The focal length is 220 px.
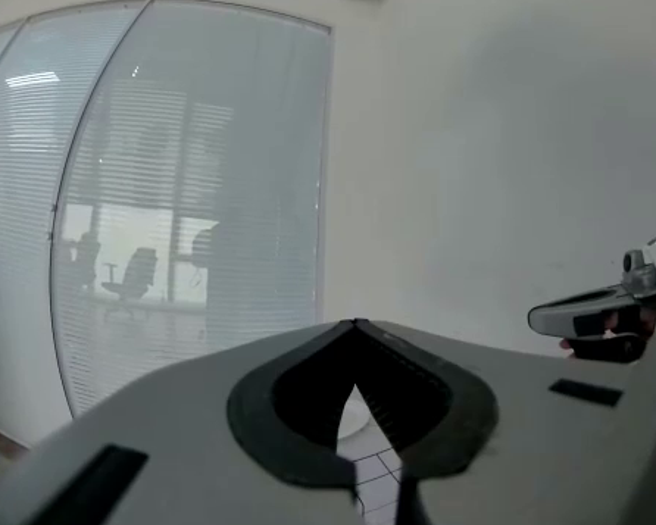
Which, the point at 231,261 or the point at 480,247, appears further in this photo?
the point at 231,261

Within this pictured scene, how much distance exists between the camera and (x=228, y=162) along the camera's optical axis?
728mm

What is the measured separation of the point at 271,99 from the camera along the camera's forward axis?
75.0 centimetres

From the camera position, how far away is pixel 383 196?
0.890 meters

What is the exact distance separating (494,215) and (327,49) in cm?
111.6

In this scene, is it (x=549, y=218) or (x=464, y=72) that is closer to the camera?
(x=549, y=218)

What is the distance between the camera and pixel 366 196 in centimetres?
89.9

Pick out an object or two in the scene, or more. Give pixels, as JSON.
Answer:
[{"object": "checked cloth", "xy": [375, 488]}]

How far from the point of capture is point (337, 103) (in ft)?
2.746

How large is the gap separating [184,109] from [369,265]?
974 millimetres

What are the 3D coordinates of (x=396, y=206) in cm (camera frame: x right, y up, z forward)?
(26.8, 21.4, 82.0)

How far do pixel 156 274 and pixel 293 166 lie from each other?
632 millimetres

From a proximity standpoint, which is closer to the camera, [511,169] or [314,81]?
[511,169]

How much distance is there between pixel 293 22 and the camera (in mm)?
733

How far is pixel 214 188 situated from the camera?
722 mm

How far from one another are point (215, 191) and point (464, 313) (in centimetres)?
89.1

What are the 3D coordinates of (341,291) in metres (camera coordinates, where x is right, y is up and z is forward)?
(0.054, -0.117, 0.884)

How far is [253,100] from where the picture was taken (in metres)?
0.729
